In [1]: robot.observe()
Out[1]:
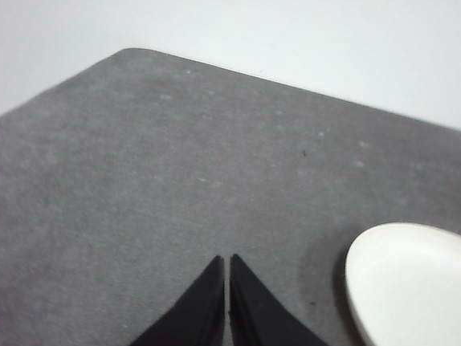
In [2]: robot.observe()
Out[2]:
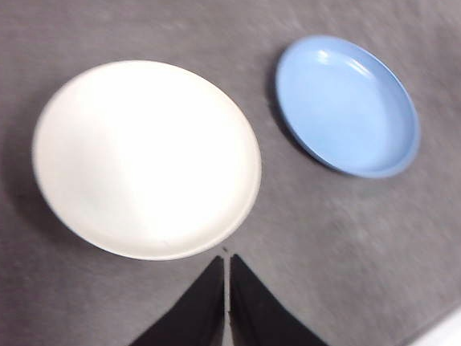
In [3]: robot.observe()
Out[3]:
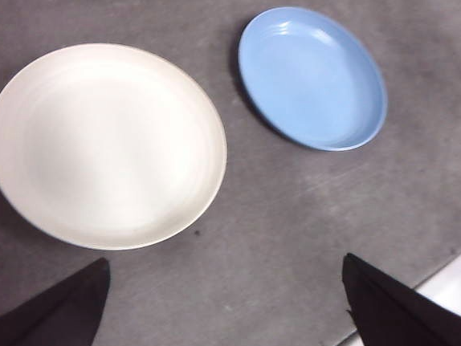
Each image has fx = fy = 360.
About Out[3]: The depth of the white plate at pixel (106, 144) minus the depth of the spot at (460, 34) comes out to -29.2 centimetres.
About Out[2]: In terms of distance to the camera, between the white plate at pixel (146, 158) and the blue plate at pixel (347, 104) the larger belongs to the blue plate.
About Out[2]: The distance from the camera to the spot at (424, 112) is 53.6 centimetres.
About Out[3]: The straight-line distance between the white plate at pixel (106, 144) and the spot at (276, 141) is 18.6 centimetres.
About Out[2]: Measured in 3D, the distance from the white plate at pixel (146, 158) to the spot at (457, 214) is 39.8 centimetres.
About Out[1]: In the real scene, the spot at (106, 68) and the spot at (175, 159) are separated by 27.0 centimetres, point to point.
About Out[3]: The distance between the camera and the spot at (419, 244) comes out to 43.7 centimetres.
